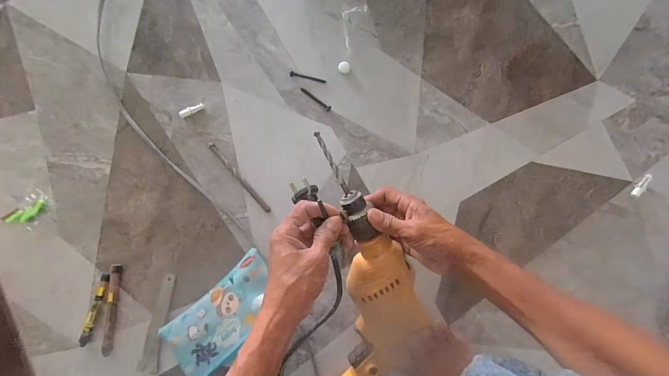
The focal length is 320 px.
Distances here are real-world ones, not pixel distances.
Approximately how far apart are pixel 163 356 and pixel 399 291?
37.2cm

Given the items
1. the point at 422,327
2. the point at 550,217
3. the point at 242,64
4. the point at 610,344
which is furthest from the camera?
the point at 242,64

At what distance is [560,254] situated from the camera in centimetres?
46.4

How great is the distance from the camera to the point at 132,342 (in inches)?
19.21

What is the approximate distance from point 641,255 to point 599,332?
28.7 centimetres

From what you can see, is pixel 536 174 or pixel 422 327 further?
pixel 536 174

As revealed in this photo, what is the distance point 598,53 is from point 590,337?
0.446 metres

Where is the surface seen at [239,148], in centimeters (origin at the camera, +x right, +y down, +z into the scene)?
(-15.3, -6.3, 50.6)

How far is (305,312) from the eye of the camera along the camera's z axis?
324 mm

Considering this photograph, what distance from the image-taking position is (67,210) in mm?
514

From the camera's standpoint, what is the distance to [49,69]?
539 mm

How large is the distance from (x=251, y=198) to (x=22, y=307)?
39.9cm

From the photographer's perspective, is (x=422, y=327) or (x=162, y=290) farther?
(x=162, y=290)

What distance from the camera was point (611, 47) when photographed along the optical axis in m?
0.491

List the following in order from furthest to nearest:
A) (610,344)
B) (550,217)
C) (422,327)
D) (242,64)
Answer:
(242,64), (550,217), (422,327), (610,344)

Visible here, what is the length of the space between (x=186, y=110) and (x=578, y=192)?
24.24 inches

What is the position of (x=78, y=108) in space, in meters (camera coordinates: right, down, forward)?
(-0.427, -0.133, 0.525)

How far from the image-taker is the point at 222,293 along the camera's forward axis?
0.454 meters

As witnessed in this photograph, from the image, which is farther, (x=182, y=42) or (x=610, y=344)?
(x=182, y=42)

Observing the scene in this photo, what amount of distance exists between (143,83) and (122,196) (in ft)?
0.626

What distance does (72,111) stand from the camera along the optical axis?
523 mm

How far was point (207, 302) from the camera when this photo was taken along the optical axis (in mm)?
459

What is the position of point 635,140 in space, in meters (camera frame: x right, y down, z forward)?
(0.451, -0.071, 0.472)
